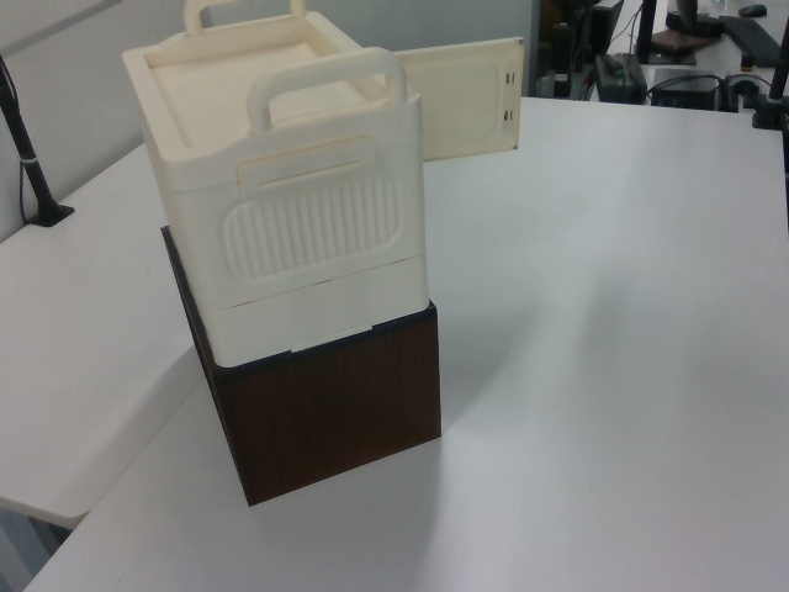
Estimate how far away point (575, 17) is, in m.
0.980
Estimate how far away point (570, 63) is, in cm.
98.6
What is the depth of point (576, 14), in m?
0.982
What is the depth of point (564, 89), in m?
1.023
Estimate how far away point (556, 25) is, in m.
0.966
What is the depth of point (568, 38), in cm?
96.6
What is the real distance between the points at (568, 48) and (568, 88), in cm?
6.6
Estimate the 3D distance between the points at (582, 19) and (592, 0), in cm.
4.6
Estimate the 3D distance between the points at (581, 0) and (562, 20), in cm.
3.3
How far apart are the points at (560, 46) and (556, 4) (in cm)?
5.8
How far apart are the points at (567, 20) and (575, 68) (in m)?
0.124
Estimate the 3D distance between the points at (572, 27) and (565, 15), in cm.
3.2
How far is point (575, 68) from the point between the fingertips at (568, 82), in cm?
4.3
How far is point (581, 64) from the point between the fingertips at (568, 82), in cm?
4.5
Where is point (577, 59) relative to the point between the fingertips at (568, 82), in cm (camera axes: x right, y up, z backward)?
1.7, 3.8, -2.0
